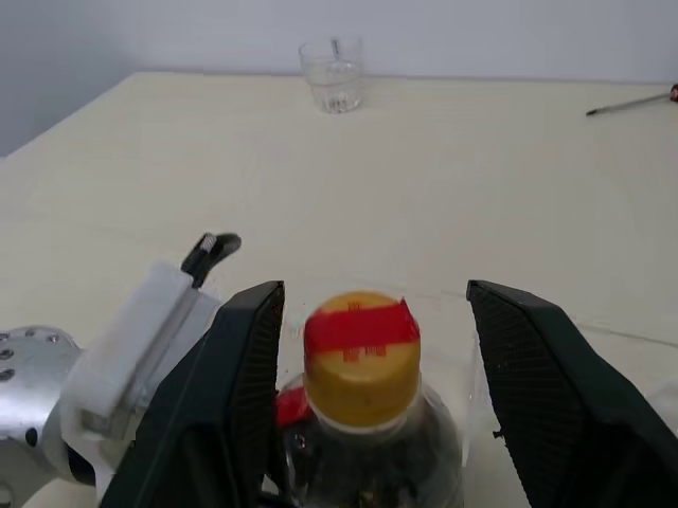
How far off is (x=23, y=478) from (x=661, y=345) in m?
0.356

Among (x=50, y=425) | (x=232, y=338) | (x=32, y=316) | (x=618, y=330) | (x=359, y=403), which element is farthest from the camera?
(x=32, y=316)

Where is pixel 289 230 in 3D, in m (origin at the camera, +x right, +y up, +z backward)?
(-0.045, 0.025, -0.400)

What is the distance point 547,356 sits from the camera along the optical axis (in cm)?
6.7

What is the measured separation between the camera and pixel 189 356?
68 mm

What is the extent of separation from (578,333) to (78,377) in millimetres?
114

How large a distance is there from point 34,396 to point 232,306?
138 mm

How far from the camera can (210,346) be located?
0.067 m

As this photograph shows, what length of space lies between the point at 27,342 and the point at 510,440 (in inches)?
8.11

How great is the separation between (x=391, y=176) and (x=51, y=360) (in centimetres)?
34.5

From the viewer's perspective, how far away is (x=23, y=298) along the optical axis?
0.381m

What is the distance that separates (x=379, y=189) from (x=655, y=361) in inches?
10.38

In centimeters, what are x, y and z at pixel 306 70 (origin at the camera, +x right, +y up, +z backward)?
(-3.9, 24.0, -53.8)

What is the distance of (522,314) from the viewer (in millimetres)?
76

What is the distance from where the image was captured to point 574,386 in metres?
0.061

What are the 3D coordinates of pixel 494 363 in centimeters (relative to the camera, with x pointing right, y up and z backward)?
(3.3, -2.2, -8.8)

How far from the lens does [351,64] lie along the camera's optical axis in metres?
0.537

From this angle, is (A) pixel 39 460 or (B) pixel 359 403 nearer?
(B) pixel 359 403

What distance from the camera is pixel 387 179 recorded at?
1.438 ft

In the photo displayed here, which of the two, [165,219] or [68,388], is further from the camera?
[165,219]

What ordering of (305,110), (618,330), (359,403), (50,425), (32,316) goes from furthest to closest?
(305,110) > (32,316) > (618,330) > (50,425) > (359,403)

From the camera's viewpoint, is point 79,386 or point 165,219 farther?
point 165,219

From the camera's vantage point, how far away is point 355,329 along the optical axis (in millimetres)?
95
